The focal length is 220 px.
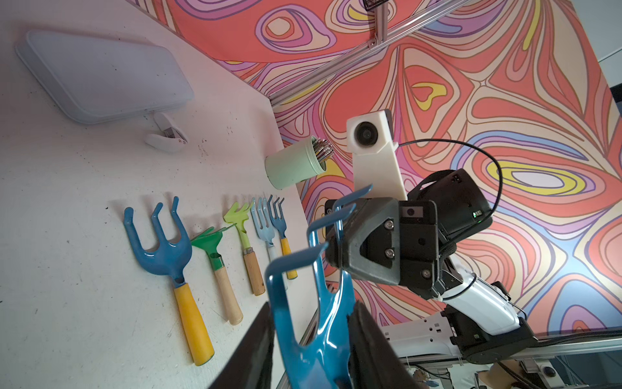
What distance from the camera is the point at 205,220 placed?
385mm

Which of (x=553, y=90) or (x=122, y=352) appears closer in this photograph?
(x=122, y=352)

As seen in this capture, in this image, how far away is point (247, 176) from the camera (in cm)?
54.8

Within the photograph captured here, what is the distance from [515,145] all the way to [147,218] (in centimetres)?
93.7

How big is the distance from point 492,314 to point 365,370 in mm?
408

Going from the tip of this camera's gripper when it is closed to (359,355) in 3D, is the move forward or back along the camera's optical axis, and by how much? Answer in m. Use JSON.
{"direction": "back", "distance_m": 0.019}

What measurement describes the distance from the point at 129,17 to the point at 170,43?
75 millimetres

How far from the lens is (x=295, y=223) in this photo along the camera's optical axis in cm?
71.8

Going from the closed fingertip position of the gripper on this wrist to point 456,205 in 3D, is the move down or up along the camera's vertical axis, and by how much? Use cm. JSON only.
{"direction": "up", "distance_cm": 3.7}

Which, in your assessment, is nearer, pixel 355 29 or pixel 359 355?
pixel 359 355

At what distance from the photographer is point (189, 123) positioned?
42.1 centimetres

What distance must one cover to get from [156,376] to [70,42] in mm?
375

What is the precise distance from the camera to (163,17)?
442mm

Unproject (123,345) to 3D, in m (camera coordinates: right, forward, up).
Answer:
(-0.203, 0.234, -0.155)

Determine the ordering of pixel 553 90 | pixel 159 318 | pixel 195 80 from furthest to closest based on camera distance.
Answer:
pixel 553 90 > pixel 195 80 > pixel 159 318

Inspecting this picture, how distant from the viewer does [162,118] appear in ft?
1.144

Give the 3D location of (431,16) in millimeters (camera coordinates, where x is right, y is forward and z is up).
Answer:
(395, 708, 536)

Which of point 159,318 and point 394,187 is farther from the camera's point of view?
point 159,318

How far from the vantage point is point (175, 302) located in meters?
0.296

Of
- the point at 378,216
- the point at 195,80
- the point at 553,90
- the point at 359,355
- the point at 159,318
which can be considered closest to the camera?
the point at 359,355

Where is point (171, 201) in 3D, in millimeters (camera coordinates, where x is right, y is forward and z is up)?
(-217, 338, -14)

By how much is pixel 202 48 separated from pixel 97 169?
1.397 ft

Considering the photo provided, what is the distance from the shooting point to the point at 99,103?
0.259 metres

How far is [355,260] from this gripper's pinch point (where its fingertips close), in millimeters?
55

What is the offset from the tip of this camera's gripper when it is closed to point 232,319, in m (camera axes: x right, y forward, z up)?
(-0.128, 0.257, -0.144)

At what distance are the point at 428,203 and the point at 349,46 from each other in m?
0.748

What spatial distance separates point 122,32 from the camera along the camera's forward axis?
0.346 meters
